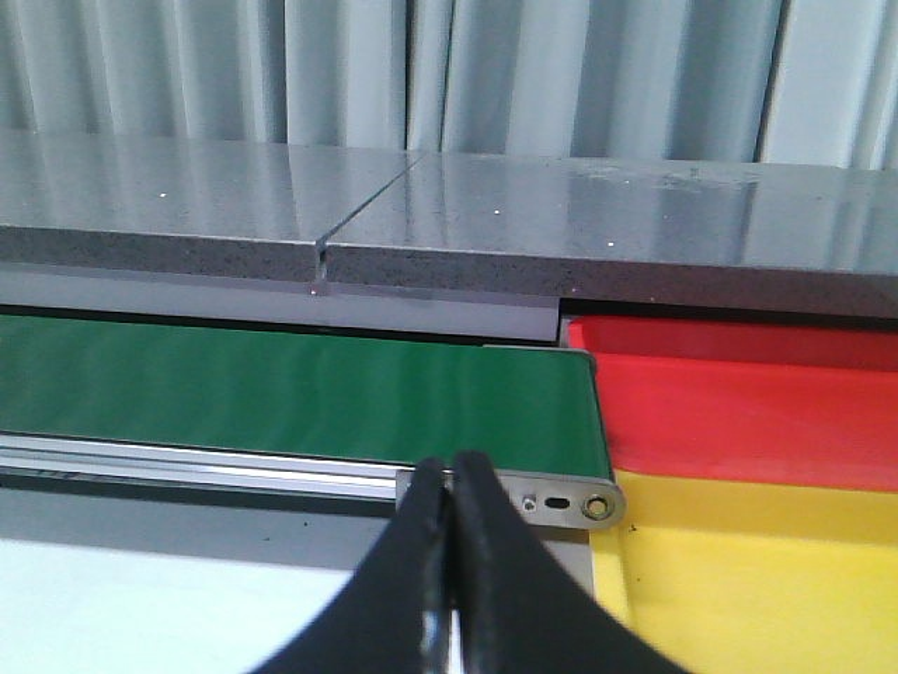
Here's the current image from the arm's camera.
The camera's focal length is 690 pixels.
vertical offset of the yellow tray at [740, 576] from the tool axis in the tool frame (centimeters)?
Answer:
Down: 19cm
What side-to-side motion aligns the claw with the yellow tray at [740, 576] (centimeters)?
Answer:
Right: 15cm
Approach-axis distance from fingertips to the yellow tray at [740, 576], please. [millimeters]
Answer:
About 206mm
